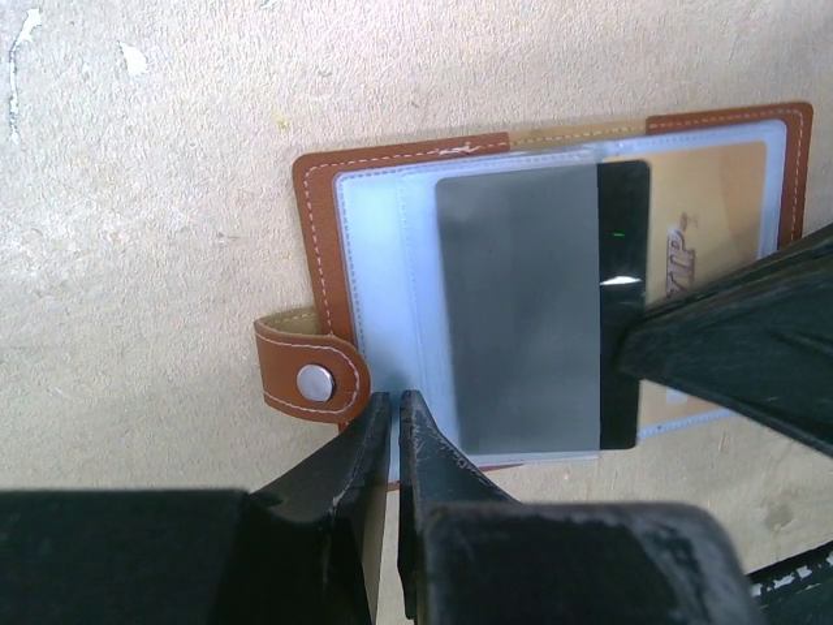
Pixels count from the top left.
Pretend the robot grabs the dark grey card at [521, 313] and brings it to the brown leather card holder at [319, 208]. Does the gripper carry it left or right in the frame?
A) left
B) right
A
In the image, is the brown leather card holder at [319, 208] down or up with respect to the dark grey card at [521, 313]?
A) up
B) down
A
Does the gripper overshoot the brown leather card holder at [319, 208] with its fingertips when it advances 2 inches in its pointing direction?
A) No
B) Yes
B
